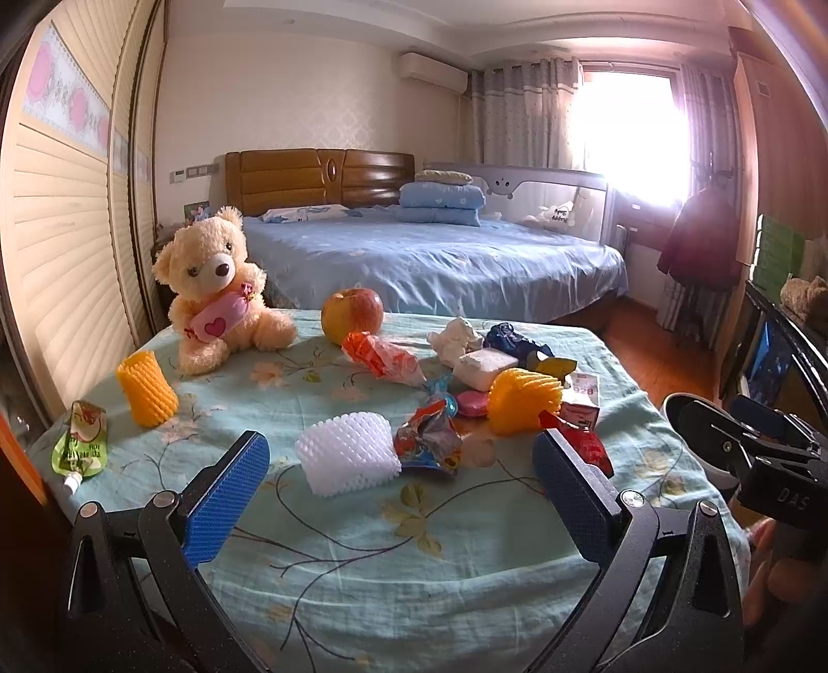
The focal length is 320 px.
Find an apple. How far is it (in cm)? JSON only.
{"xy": [352, 313], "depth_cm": 44.1}
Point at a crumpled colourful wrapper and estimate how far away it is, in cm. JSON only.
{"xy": [430, 438], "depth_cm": 27.9}
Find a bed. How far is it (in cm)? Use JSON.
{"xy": [440, 259], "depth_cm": 77.0}
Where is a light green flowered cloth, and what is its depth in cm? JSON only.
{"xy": [363, 559], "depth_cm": 18.9}
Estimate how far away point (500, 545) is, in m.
0.198
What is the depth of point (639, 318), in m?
1.987
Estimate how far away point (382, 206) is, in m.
2.665
